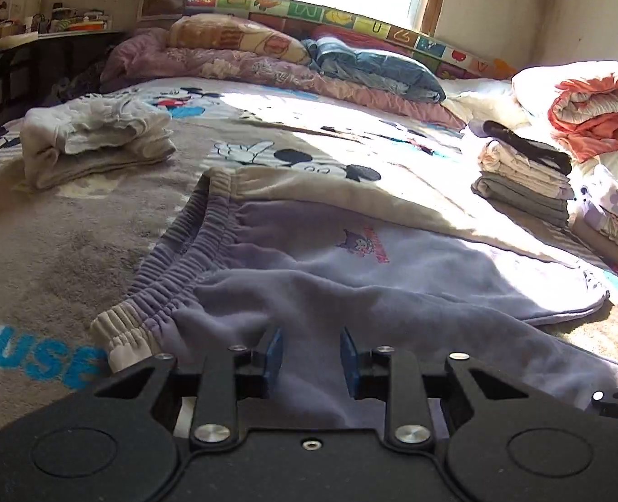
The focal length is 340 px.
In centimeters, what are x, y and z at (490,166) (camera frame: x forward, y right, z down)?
(52.9, 32.4, -15.3)

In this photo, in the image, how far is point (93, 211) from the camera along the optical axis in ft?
0.890

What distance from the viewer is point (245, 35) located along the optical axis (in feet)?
3.700

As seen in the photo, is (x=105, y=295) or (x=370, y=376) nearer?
(x=370, y=376)

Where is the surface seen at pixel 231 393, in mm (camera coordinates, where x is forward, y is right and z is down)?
(73, -18, 33)

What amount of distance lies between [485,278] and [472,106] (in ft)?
4.136

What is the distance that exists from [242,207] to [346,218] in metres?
0.108

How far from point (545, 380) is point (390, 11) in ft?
6.343

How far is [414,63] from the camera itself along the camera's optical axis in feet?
4.038

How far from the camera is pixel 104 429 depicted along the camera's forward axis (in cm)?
5.4

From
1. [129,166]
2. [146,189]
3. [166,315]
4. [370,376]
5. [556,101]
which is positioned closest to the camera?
[370,376]

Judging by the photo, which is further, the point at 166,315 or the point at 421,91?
the point at 421,91

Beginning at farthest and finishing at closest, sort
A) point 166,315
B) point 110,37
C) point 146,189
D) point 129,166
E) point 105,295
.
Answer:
1. point 110,37
2. point 129,166
3. point 146,189
4. point 105,295
5. point 166,315

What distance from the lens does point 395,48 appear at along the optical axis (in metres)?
1.487

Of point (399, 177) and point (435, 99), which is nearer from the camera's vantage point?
point (399, 177)

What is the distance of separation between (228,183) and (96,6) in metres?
1.917

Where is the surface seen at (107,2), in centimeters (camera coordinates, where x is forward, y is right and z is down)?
(119.6, -108.1, -133.4)

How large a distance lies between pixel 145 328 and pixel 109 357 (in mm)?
25

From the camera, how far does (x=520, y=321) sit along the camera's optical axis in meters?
0.226

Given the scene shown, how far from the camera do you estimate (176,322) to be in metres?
0.160

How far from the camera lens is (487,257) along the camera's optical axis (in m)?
0.336

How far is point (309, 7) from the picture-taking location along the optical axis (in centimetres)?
134.3

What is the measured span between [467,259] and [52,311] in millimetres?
359
